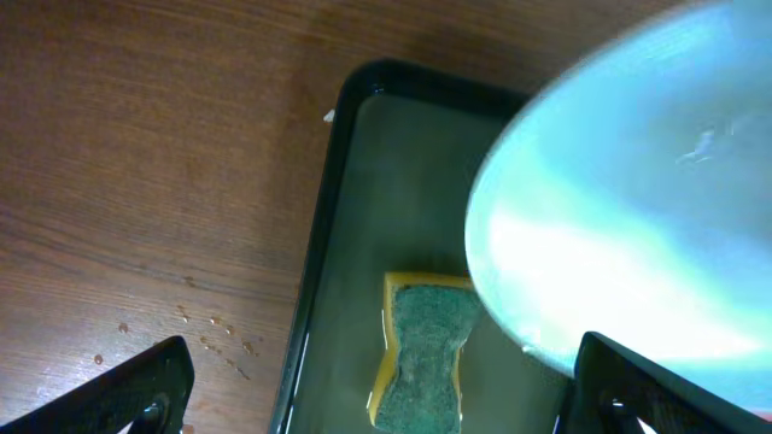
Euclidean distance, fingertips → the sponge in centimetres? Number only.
13.4
